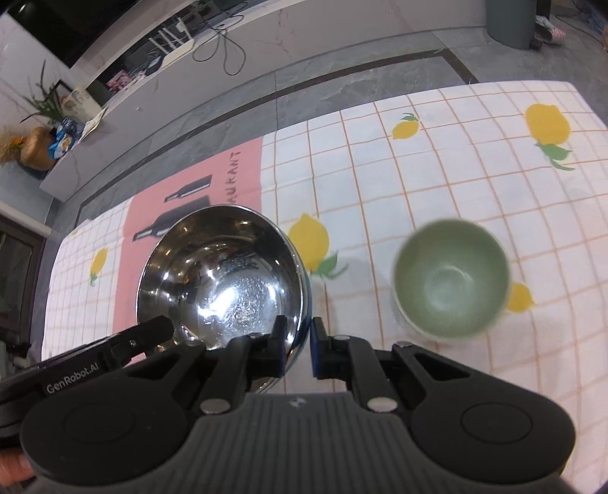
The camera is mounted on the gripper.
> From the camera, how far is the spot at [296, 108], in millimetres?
around 987 mm
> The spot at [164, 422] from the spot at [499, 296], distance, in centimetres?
around 22.6 cm
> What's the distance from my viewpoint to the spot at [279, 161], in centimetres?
around 36.4 cm
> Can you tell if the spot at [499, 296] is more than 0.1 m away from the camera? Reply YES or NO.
YES
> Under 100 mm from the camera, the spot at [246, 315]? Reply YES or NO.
NO
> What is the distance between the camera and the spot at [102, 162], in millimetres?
around 1501 mm
